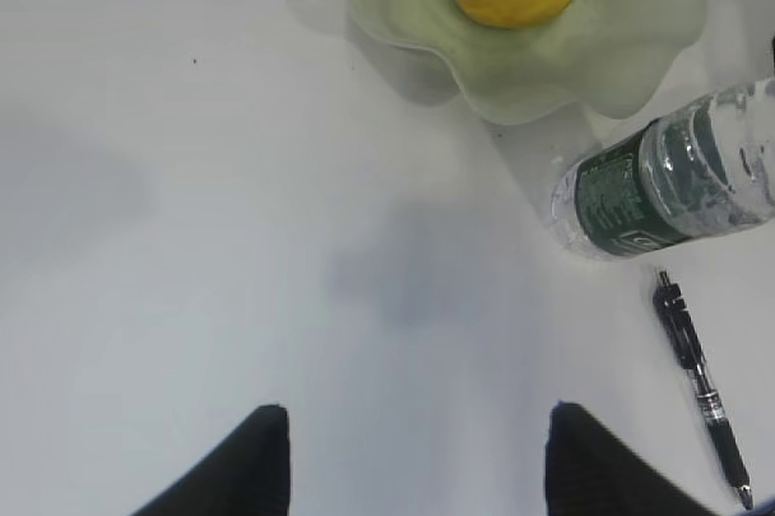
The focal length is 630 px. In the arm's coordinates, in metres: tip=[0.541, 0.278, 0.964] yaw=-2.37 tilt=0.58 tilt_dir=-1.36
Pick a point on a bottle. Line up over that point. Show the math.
Bottle: pixel (723, 164)
Spot straight below the gripper: (283, 394)
Gap right in the image: about 0.156 m
Gap up in the image: about 0.095 m
Image right, in the arm's axes = (cos(yaw), sin(yaw)) = (cos(-2.37), sin(-2.37)) = (-0.717, -0.697)
Image up, in the arm's axes = (-sin(yaw), cos(yaw)) = (0.697, -0.717)
Move = gap right * image right + gap up * image up = 0.156 * (-0.717, -0.697) + 0.095 * (0.697, -0.717) = (-0.046, -0.177) m
New position = tip + move = (0.541, 0.278) + (-0.046, -0.177) = (0.495, 0.101) m
Length of the move = sqrt((-0.046)^2 + (-0.177)^2) = 0.183 m
Lined up already (within 0.02 m)? 0.183 >= 0.02, so no
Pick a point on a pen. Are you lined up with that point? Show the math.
Pen: pixel (669, 302)
Spot straight below the gripper: (283, 394)
Gap right in the image: about 0.220 m
Gap up in the image: about 0.051 m
Image right, in the arm's axes = (cos(yaw), sin(yaw)) = (cos(-2.37), sin(-2.37)) = (-0.717, -0.697)
Image up, in the arm's axes = (-sin(yaw), cos(yaw)) = (0.697, -0.717)
Move = gap right * image right + gap up * image up = 0.220 * (-0.717, -0.697) + 0.051 * (0.697, -0.717) = (-0.122, -0.190) m
New position = tip + move = (0.541, 0.278) + (-0.122, -0.190) = (0.419, 0.088) m
Length of the move = sqrt((-0.122)^2 + (-0.190)^2) = 0.226 m
Lined up (within 0.02 m)? 0.226 >= 0.02, so no
